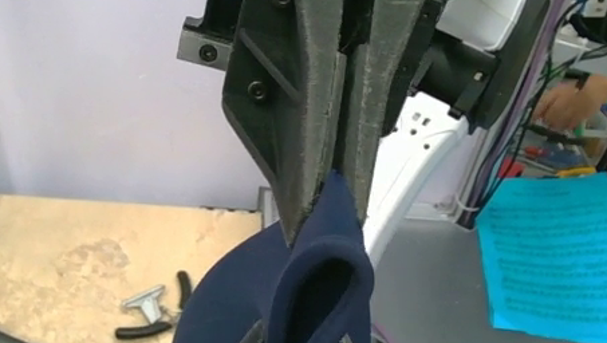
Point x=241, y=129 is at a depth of 17 centimeters.
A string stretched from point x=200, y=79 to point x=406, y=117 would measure 31 centimeters.
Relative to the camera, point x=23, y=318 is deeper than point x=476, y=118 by 10 centimeters.
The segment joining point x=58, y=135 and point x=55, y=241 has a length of 14 centimeters.
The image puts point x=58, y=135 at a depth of 77 centimeters.
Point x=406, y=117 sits 52 centimeters from the camera.
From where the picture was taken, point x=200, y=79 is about 73 centimeters away.
